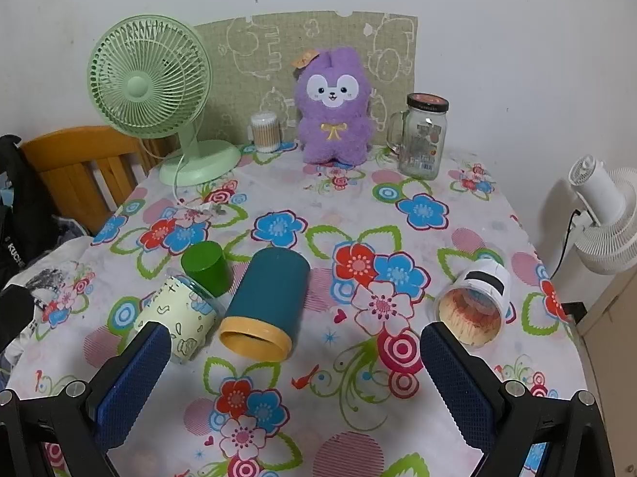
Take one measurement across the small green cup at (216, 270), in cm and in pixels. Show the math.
True size ≈ 6.4 cm
Opposite edges: (188, 248), (232, 282)
Apparent size = √((232 - 188)² + (282 - 248)²) = 56 px
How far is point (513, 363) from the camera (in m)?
0.226
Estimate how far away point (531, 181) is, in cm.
57.7
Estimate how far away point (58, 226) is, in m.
0.791
